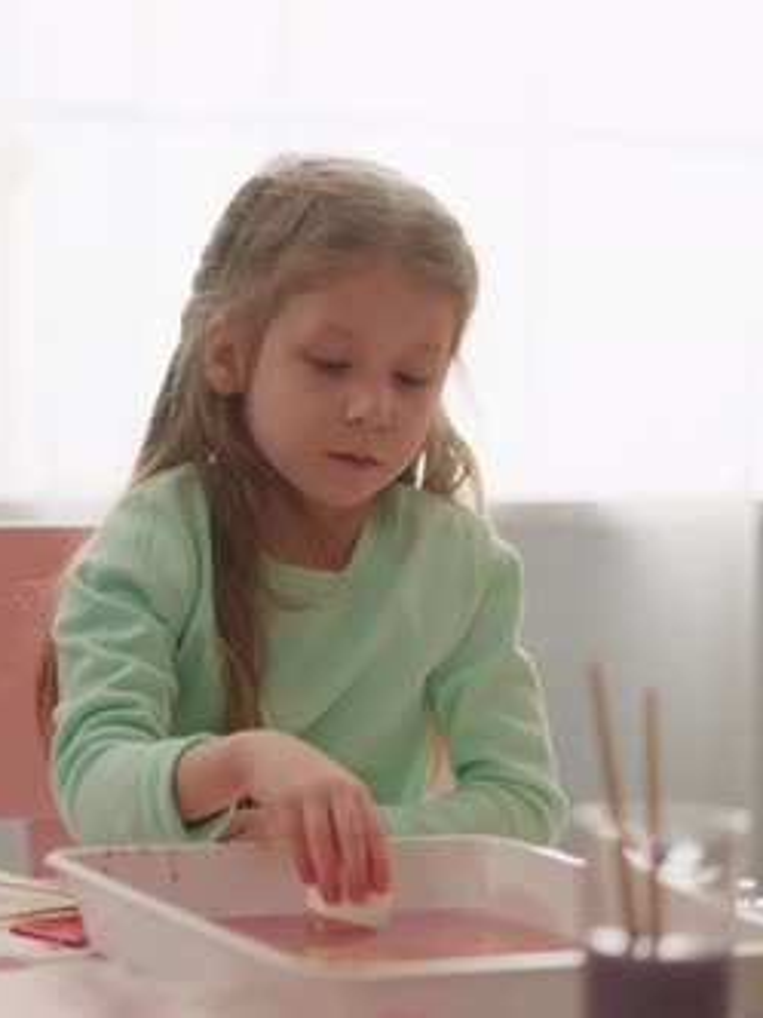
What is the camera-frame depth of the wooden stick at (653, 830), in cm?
164.3
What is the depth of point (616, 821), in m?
1.64
